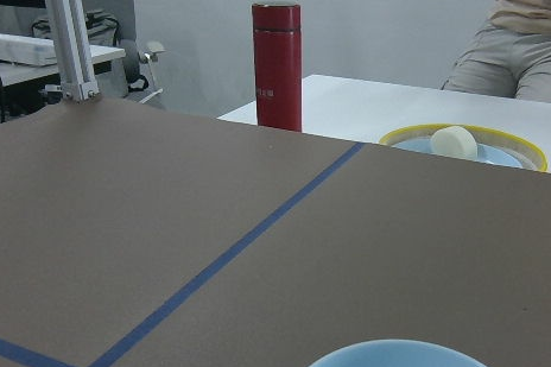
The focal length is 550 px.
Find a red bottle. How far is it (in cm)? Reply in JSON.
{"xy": [276, 19], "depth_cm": 69.9}
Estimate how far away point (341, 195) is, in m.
0.496
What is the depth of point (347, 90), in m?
1.225
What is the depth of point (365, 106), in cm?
112.7
